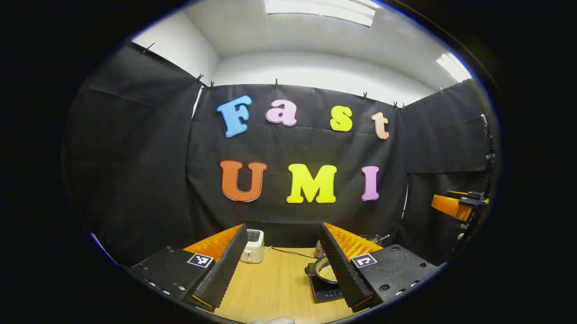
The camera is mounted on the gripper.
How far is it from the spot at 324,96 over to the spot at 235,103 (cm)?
66.7cm

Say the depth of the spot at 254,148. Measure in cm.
90.7cm

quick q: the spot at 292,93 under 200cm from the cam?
Yes

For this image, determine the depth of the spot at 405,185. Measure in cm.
95.6cm

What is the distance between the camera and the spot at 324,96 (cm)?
97.0cm

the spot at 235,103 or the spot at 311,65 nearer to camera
The spot at 235,103

